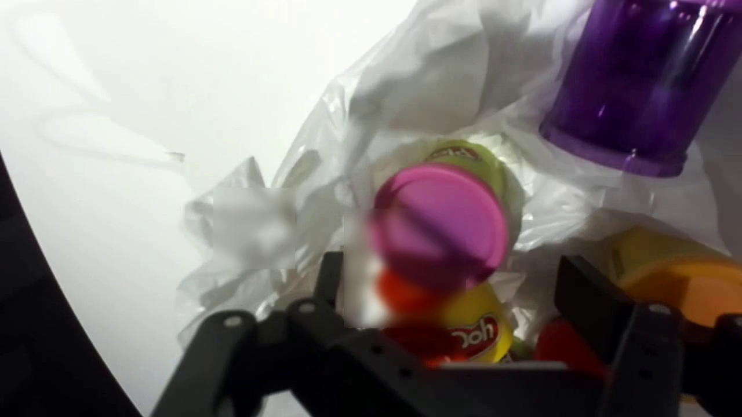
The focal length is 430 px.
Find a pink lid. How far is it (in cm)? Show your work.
Location: (439, 223)
Endpoints: (376, 193), (502, 260)
Apparent size = √((502 − 376)² + (260 − 193)²) = 143 px
Physical size ≈ 5.0 cm
Distance = focal length × physical size / apparent size = 430 × 5.0 / 143 = 15.0 cm
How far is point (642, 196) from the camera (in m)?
0.16
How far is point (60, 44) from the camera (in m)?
0.26
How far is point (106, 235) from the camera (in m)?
0.33
